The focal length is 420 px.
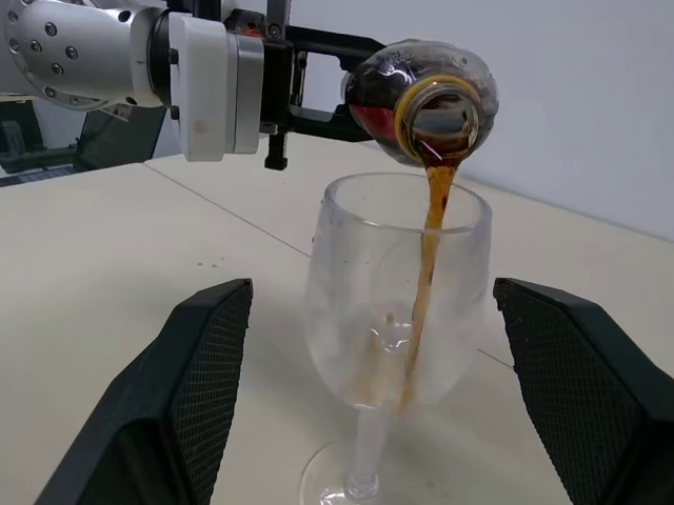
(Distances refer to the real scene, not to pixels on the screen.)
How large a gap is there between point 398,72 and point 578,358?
0.111 m

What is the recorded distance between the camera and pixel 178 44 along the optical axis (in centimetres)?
15.4

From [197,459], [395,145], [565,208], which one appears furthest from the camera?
[565,208]

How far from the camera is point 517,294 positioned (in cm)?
9.3

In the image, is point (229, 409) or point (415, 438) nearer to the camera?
point (229, 409)

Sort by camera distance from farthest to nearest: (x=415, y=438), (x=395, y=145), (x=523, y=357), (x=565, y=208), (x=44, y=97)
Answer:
(x=565, y=208)
(x=415, y=438)
(x=44, y=97)
(x=395, y=145)
(x=523, y=357)

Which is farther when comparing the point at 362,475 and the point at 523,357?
the point at 362,475

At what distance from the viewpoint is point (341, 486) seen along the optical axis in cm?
22.9

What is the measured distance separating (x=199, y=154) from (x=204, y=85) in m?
0.027

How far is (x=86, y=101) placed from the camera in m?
0.209

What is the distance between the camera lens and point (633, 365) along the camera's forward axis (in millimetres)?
63

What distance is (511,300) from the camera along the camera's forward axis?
9.6cm

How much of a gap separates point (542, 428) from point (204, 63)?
0.155 meters

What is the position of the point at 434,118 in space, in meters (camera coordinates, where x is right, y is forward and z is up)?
(0.034, 0.136, 0.046)

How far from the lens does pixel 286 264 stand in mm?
420

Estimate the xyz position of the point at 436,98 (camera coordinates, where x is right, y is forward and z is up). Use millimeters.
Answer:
(34, 134, 51)

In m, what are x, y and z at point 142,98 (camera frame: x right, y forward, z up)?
(-0.093, 0.201, 0.078)

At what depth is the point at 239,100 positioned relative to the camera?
0.531ft

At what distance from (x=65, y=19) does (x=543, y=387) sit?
0.228 meters

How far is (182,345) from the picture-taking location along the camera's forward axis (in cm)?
6.7

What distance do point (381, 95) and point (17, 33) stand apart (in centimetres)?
17.4
